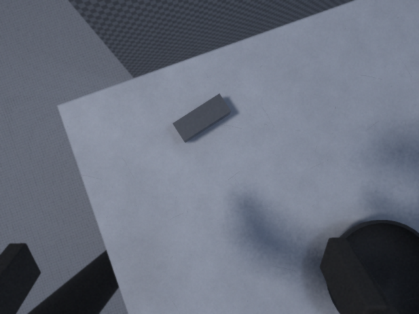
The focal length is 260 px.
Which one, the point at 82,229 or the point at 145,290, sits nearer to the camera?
the point at 145,290

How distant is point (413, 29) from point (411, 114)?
0.090 metres

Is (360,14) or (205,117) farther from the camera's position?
(360,14)

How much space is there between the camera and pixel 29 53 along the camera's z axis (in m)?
0.963

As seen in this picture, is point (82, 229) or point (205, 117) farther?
point (82, 229)

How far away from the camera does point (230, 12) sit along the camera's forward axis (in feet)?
2.255

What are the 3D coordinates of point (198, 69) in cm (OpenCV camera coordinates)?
(-1.1, -9.0, 26.8)

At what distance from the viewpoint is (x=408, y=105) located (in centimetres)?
26.7

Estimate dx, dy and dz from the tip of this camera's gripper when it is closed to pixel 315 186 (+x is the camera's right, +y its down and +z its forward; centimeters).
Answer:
(11.9, -0.8, 16.5)

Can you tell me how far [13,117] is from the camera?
954 mm

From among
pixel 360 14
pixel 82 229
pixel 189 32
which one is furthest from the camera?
pixel 82 229

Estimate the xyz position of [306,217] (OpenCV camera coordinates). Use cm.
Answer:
(9.7, 6.1, 26.2)

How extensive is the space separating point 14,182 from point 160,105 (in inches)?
37.60

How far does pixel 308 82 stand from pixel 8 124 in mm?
1081

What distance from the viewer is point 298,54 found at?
0.269m

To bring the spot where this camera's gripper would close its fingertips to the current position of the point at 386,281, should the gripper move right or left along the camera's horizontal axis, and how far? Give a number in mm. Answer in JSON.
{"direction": "right", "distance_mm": 185}

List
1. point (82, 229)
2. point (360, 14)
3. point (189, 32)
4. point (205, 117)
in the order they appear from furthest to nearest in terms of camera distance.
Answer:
point (82, 229) → point (189, 32) → point (360, 14) → point (205, 117)

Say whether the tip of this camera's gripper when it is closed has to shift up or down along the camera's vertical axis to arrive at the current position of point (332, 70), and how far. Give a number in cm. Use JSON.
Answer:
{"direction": "up", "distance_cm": 12.7}

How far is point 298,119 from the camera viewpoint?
26.6 cm

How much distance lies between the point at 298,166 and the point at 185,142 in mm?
117

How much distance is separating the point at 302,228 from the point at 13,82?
3.697ft

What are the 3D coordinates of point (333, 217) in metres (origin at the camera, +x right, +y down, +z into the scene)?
(0.125, 0.062, 0.262)

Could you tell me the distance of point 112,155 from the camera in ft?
0.866

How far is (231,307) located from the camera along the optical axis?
25.9cm

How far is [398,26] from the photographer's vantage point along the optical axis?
270 millimetres

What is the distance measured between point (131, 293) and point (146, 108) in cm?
18.6

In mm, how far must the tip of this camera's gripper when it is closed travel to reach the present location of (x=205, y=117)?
168
